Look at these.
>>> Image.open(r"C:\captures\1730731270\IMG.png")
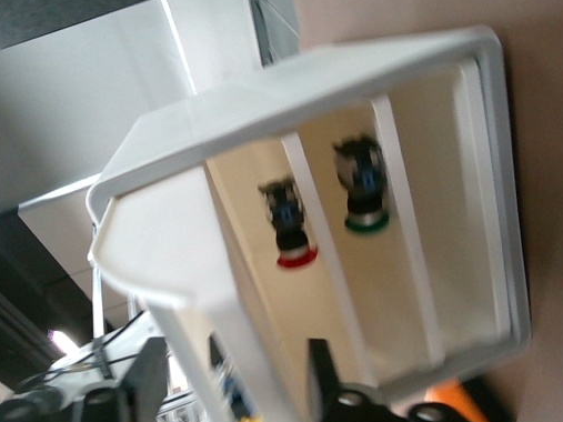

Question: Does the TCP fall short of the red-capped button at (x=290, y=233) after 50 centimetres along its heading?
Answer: No

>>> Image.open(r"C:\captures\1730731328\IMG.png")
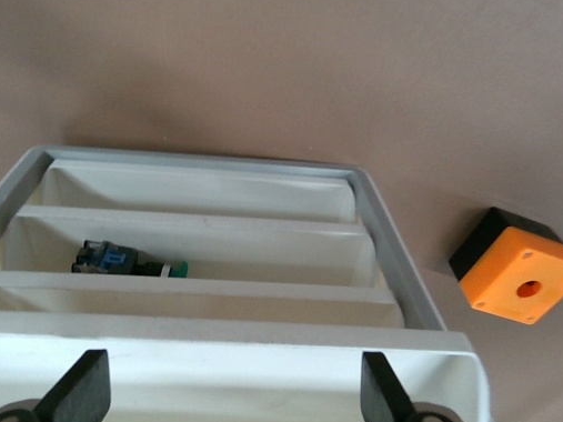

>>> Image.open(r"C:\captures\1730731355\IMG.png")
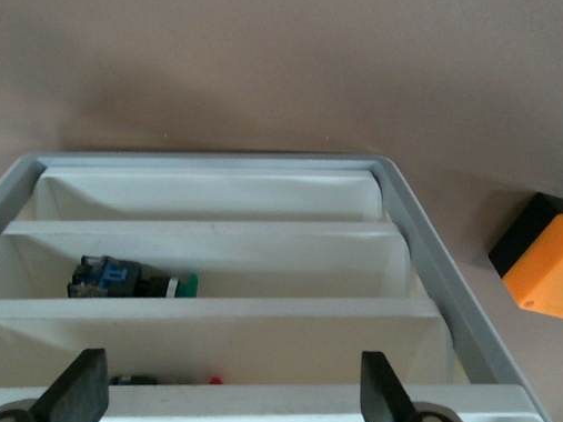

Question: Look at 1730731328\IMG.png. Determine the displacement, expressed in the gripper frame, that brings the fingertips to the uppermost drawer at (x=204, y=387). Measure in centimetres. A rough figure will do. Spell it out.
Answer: Left by two centimetres / down by two centimetres / forward by three centimetres

